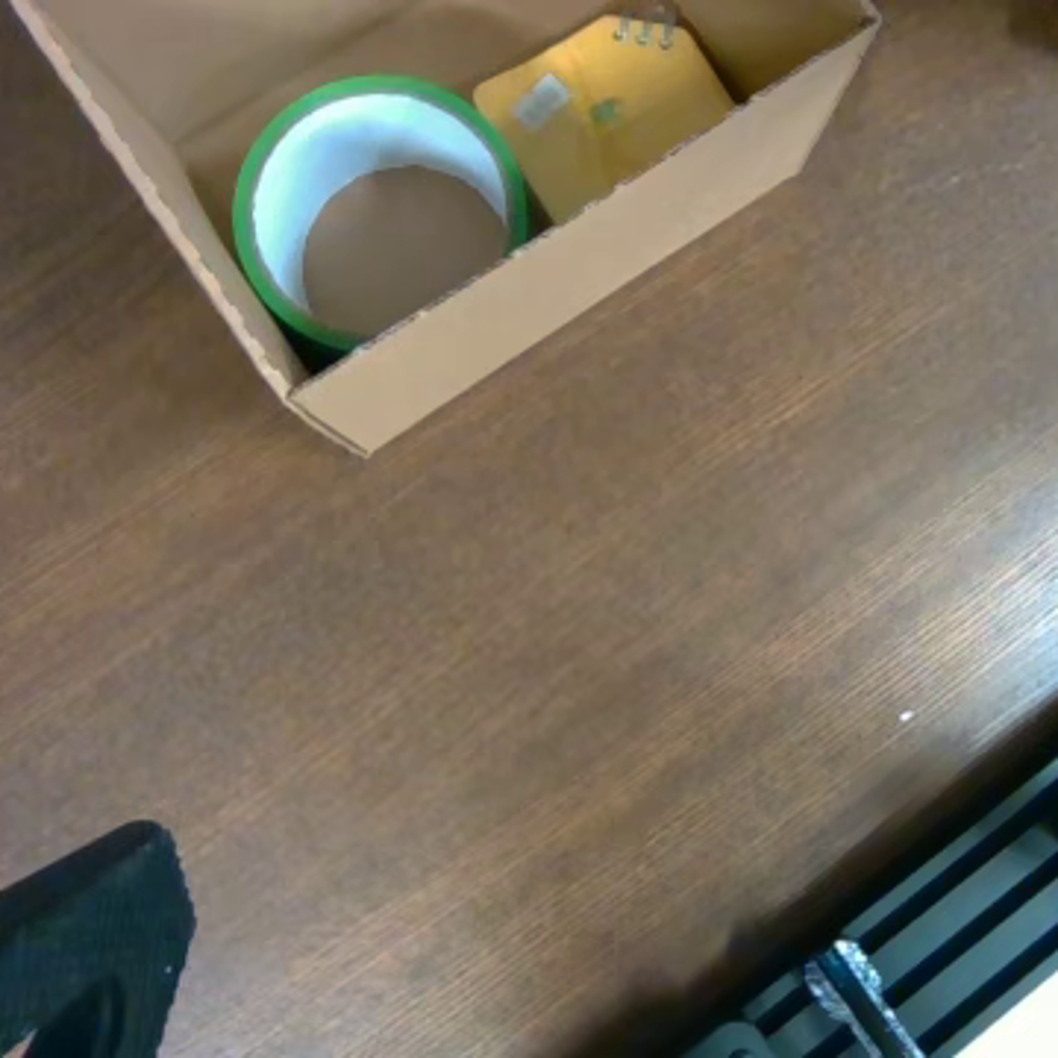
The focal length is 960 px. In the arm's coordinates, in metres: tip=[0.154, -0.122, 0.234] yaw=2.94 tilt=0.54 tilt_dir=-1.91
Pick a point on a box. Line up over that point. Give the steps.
Box: pixel (180, 72)
Spot straight below the gripper: (603, 675)
Gap right in the picture ≈ -0.149 m
Gap up in the picture ≈ 0.206 m
Picture right, in the arm's axes = (cos(yaw), sin(yaw)) = (cos(2.94), sin(2.94)) = (-0.980, 0.200)
Picture up, in the arm's axes = (-sin(yaw), cos(yaw)) = (-0.200, -0.980)
Move = gap right × picture right + gap up × picture up = -0.149 × (-0.980, 0.200) + 0.206 × (-0.200, -0.980) = (0.105, -0.232) m
Target = tip + move = (0.154, -0.122) + (0.105, -0.232) = (0.259, -0.354) m
Distance to move = √(0.105² + (-0.232)²) = 0.255 m
Lined up before the move (within 0.02 m)? 0.255 ≥ 0.02, so no
